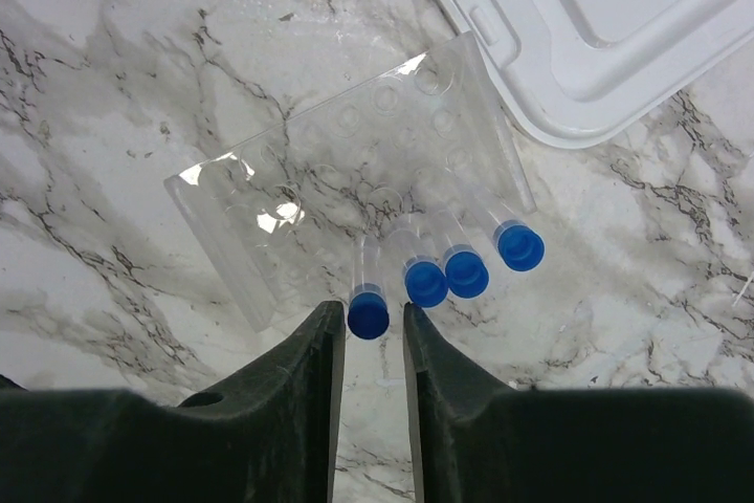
How far apart are the jaw tips and the lid near (588,58)? In meters, please. Roughly 0.140 m.
Could you tell me how far to the left or right the blue cap near (369,316) is from the fingers? In meters, please. 0.001 m left, more or less.
